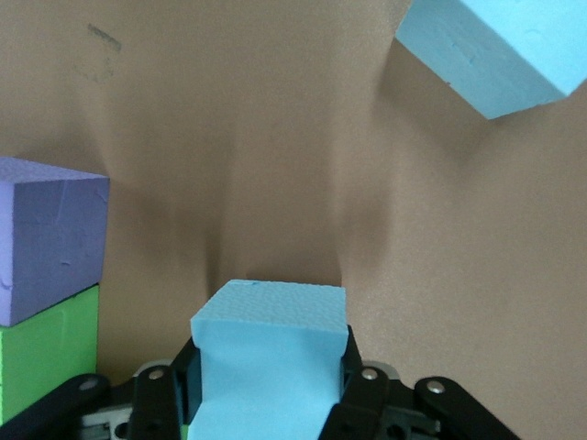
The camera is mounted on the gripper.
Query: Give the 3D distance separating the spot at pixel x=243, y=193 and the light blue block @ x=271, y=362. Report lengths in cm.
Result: About 8.8 centimeters, straight-line.
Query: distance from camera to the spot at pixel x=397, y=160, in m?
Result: 0.176 meters or so.
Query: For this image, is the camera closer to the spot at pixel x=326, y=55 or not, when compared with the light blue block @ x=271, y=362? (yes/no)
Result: No
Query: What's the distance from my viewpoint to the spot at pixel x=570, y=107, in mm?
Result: Looks like 165 millimeters.
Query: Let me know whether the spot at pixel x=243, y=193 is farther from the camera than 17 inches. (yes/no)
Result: No
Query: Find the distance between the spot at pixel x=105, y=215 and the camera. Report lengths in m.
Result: Close to 0.193 meters.
